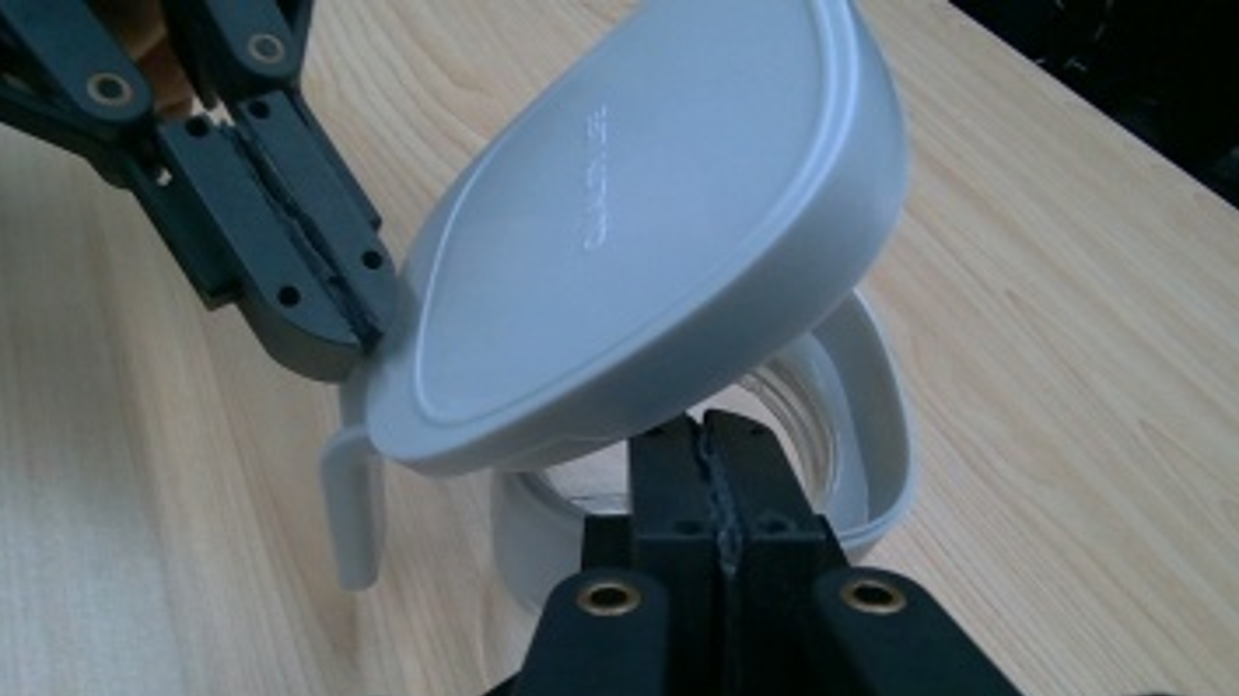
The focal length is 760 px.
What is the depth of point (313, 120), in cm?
13.4
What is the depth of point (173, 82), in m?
0.15
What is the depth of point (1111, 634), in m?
0.24
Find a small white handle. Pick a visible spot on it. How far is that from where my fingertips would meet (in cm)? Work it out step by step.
Where the fingertips would meet: pixel (692, 463), depth ≈ 11.2 cm
Small white handle: pixel (351, 508), depth ≈ 15.8 cm
Forward = object depth − fingertip depth = 15.8 − 11.2 = 4.6 cm
Right of the fingertips ≈ -6.7 cm
Down from the fingertips ≈ 1.2 cm
Total distance = √(forward² + right² + down²) = √(4.6² + (-6.7)² + 1.2²) = 8.2 cm
